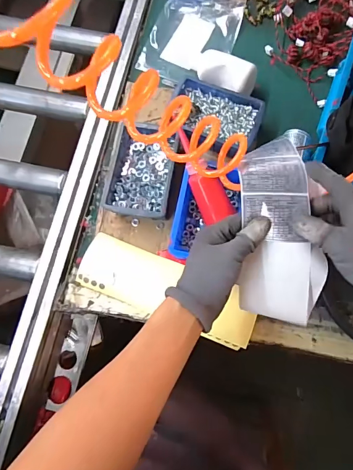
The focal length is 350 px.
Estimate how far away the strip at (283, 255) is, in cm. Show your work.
Endpoints: (284, 136), (283, 321)
Real size ≈ 21.0 cm
Size in the image = √((284 − 283)² + (321 − 136)²) = 185 px
Distance = focal length × real size / size in the image = 350 × 21.0 / 185 = 39.7 cm
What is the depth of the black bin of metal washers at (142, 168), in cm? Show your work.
Endpoints: (154, 144), (136, 218)
Real size ≈ 11.9 cm
Size in the image = √((154 − 136)² + (218 − 144)²) = 76 px
Distance = focal length × real size / size in the image = 350 × 11.9 / 76 = 54.8 cm
